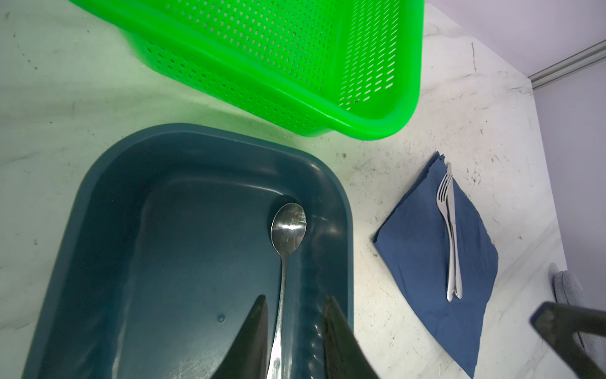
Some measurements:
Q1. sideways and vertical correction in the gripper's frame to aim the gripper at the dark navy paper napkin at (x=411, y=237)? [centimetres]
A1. 15.1 centimeters to the right / 9.3 centimeters down

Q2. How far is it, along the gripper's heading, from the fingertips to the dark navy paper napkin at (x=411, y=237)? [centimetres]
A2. 15.8 centimeters

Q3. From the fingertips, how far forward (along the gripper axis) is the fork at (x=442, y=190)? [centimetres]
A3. 22.3 centimeters

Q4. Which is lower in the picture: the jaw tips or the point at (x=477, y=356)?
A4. the point at (x=477, y=356)

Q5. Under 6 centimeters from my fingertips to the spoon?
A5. no

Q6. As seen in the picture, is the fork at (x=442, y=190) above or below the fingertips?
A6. above

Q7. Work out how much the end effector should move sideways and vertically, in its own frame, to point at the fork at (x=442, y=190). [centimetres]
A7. 22.4 centimeters to the right / 6.2 centimeters down

